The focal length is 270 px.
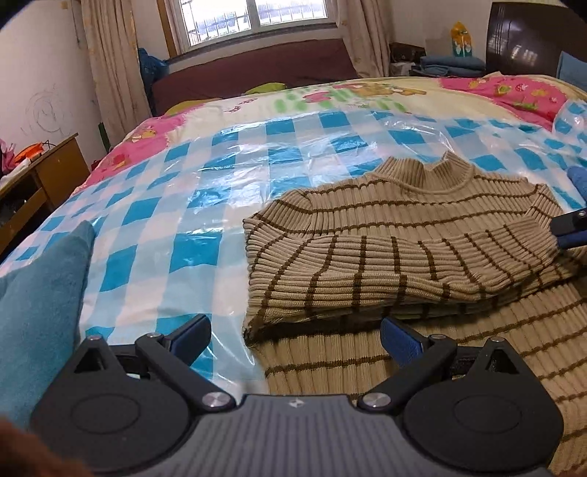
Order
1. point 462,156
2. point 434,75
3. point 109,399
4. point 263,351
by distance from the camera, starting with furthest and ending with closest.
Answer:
point 434,75, point 462,156, point 263,351, point 109,399

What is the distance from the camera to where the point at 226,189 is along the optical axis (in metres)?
0.36

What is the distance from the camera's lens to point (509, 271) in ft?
0.53

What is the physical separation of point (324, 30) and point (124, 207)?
2129 millimetres

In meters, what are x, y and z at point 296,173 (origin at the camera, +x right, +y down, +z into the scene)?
(0.000, -0.117, 0.386)

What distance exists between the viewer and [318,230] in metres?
0.26

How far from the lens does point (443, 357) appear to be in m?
0.08

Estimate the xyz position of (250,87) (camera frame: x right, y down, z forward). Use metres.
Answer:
(-0.346, -1.256, 1.760)

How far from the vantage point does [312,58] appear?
5.438ft

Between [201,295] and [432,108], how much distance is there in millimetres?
737

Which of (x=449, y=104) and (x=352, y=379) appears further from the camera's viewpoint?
(x=449, y=104)

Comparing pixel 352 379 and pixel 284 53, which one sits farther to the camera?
pixel 284 53

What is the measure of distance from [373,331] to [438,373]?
0.349ft

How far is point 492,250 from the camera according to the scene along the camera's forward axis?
18.8cm

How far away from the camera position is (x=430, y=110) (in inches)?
22.82

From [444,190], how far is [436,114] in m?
0.43

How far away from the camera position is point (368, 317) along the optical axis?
7.08 inches

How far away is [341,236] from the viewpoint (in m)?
0.23

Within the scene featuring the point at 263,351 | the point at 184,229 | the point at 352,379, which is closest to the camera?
the point at 352,379

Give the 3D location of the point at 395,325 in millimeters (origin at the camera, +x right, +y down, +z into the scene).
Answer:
(48, 35, 123)

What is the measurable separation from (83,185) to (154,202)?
567 millimetres

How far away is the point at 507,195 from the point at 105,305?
48.9 centimetres

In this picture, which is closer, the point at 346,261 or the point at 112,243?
the point at 346,261
